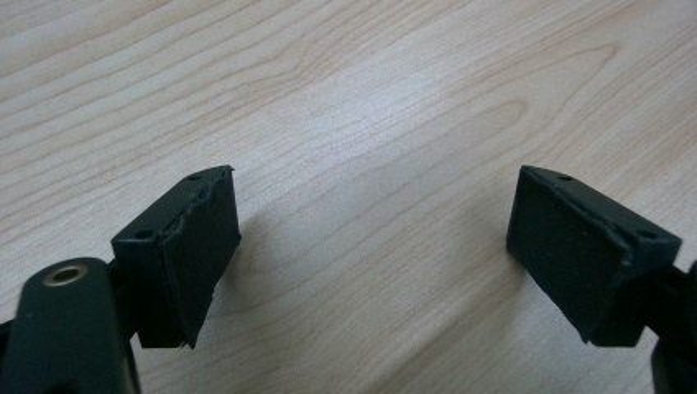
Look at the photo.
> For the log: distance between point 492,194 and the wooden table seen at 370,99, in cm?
about 5.1 cm
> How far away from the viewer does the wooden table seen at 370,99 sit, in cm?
about 12.4 cm
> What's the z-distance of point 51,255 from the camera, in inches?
about 4.0 in
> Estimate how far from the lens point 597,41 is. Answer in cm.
about 13.6 cm
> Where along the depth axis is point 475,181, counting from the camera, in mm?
about 111 mm
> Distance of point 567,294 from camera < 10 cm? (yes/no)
yes
